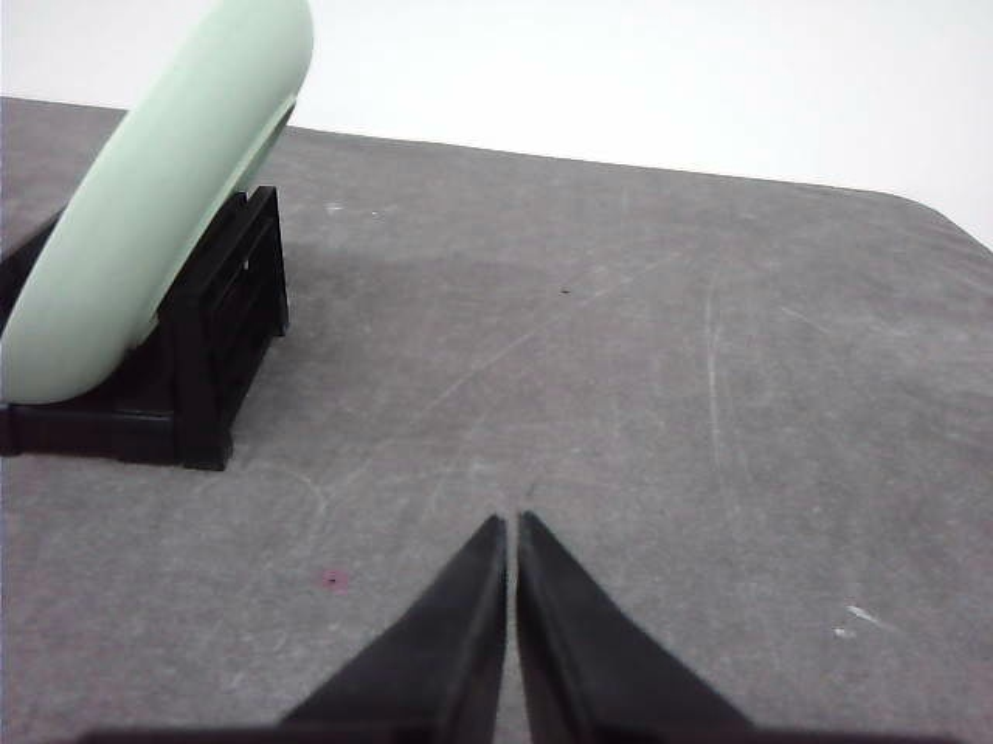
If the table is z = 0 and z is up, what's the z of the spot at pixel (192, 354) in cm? 5.4 cm
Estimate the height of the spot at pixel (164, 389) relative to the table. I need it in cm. 3.1 cm
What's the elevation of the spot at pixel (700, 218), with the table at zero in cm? 0.0 cm
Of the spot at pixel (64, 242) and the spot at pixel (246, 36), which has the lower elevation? the spot at pixel (64, 242)
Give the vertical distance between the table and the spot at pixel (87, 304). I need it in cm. 9.2 cm
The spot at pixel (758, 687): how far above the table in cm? 0.0 cm
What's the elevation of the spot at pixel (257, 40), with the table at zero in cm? 16.1 cm
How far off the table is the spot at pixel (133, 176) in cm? 13.0 cm
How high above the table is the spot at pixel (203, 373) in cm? 4.5 cm
